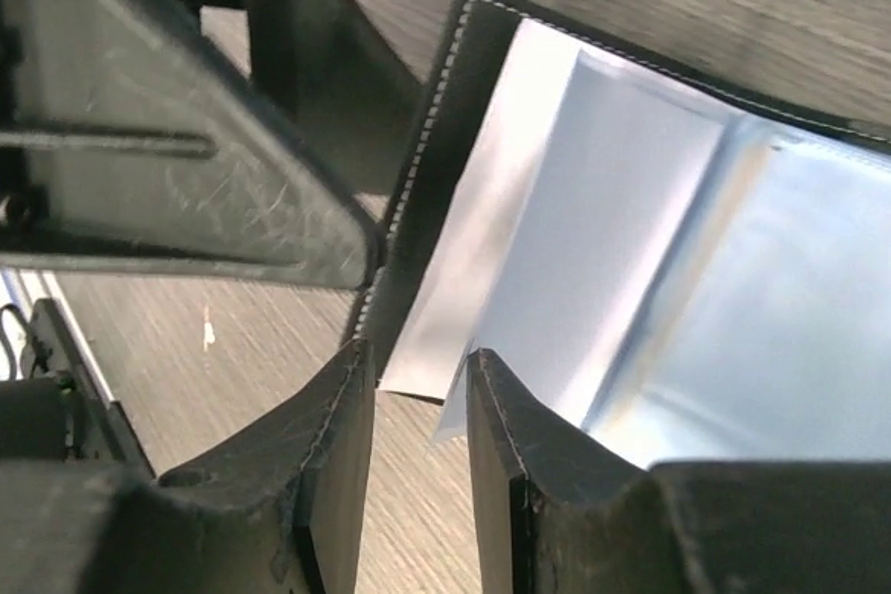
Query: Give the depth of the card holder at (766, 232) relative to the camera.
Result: 16.2 centimeters
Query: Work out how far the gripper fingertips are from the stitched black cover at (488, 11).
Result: 7.7 centimeters
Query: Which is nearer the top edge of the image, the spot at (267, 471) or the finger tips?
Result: the finger tips
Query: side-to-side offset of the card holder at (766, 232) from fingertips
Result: right: 8.6 centimeters
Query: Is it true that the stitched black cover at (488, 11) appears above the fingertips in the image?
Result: yes
